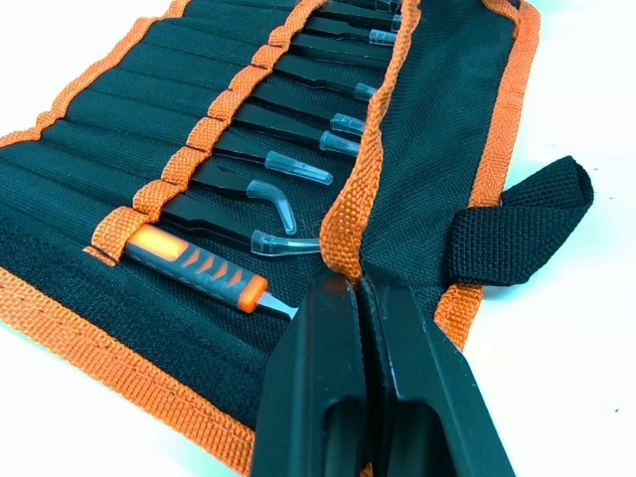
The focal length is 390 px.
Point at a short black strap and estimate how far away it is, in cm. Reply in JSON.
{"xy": [498, 243], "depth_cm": 10.5}
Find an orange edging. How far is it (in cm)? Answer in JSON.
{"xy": [27, 310], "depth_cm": 10.1}
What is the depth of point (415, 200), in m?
0.12
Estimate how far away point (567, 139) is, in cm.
13.4
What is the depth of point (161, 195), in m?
0.12
